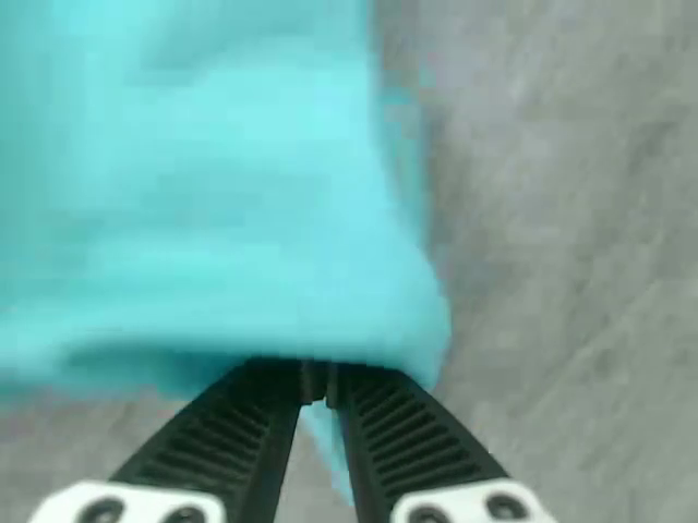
lens-to-point (610, 318) distance = 6.1 inches
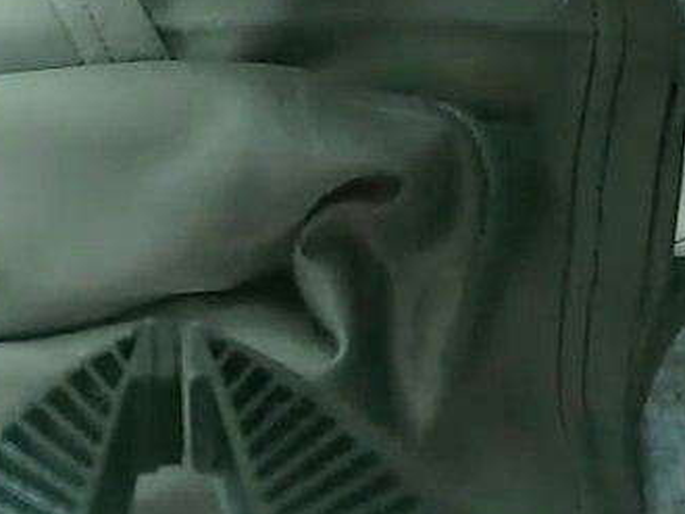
lens-to-point (200, 396) distance = 4.4 inches
